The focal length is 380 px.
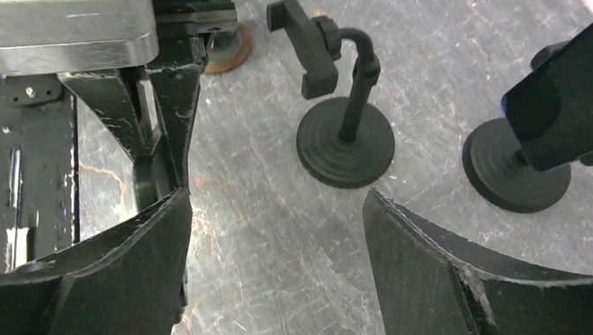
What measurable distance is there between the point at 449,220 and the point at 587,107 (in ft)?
0.63

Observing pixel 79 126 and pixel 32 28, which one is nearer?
pixel 32 28

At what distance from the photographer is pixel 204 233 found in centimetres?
40.1

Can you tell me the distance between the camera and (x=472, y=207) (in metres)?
0.42

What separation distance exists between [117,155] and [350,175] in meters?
0.27

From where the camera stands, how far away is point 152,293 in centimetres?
10.1

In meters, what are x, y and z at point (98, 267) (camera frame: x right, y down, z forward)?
(-0.039, 0.020, 0.073)

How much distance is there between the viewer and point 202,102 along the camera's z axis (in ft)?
1.51

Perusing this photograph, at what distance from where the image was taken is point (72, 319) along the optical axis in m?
0.06

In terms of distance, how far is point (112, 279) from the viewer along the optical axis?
0.252ft

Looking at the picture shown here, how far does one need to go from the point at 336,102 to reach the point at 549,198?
24.9 cm

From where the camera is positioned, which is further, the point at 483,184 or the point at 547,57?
the point at 483,184

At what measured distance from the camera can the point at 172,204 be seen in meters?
0.12

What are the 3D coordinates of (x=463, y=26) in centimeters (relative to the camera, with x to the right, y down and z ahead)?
(22.7, -19.2, 51.4)

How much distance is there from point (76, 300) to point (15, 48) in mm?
66

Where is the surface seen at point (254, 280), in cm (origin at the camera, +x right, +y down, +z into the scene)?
(-4.3, 11.4, 38.5)

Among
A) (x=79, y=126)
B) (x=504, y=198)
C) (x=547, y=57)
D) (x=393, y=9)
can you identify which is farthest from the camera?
(x=393, y=9)

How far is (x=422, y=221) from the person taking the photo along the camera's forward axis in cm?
11.0

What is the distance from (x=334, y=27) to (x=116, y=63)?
0.19 metres

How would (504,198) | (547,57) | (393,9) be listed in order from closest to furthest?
(547,57) < (504,198) < (393,9)

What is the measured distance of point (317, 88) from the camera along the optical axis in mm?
253

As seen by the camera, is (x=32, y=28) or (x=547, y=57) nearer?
(x=32, y=28)

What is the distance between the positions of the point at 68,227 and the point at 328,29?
1.123ft
